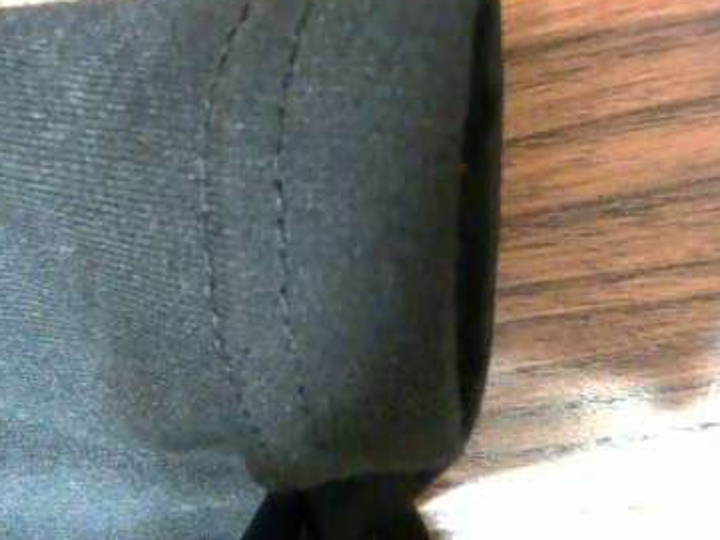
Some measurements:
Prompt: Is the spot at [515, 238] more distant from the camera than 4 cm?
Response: Yes.

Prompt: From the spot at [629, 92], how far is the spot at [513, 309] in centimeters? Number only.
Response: 2.8

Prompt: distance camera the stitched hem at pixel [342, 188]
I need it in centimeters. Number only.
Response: 6.6

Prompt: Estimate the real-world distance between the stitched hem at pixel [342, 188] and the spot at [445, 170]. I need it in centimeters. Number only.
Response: 1.1

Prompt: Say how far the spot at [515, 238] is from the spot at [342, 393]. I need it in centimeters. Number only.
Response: 2.7

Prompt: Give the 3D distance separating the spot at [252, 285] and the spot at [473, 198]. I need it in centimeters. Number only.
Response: 2.6

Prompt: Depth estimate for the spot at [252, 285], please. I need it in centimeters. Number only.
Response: 6.9

